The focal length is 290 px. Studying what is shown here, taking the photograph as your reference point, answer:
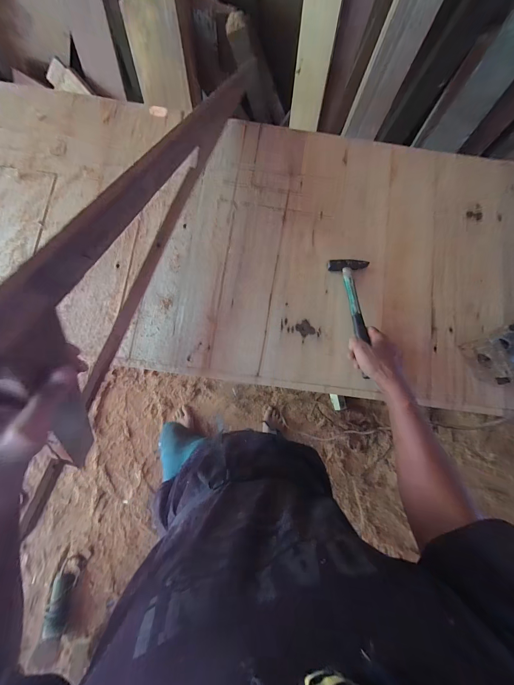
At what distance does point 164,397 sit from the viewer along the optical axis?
132.2 cm

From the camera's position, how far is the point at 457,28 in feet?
2.93

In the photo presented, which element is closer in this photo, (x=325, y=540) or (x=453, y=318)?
(x=325, y=540)

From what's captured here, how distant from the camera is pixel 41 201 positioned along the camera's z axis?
62.2 cm

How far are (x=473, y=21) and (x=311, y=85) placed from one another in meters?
0.51

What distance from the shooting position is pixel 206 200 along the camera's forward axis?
0.65m

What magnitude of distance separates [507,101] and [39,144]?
138.3 cm

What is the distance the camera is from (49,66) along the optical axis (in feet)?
3.27

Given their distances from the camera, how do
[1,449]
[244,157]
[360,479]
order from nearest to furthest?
[1,449] → [244,157] → [360,479]

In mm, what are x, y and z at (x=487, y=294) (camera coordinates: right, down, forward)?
(511, -107, 642)

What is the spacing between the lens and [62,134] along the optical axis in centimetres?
63.7

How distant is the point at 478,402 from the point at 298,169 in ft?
2.11

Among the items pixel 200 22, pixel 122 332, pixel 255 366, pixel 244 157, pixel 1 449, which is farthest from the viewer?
pixel 200 22

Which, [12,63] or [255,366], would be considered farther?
[12,63]

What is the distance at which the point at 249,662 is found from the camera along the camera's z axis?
0.490 feet

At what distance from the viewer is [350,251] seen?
64.7 centimetres

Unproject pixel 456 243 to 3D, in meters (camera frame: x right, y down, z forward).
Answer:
(0.456, -0.227, 0.661)

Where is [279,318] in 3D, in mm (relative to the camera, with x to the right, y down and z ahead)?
(48, -52, 620)

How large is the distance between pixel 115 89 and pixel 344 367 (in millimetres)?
1314

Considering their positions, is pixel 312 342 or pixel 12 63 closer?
pixel 312 342

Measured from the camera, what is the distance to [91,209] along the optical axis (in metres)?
0.27

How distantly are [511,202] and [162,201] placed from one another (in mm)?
807

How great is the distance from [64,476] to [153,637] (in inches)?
50.13
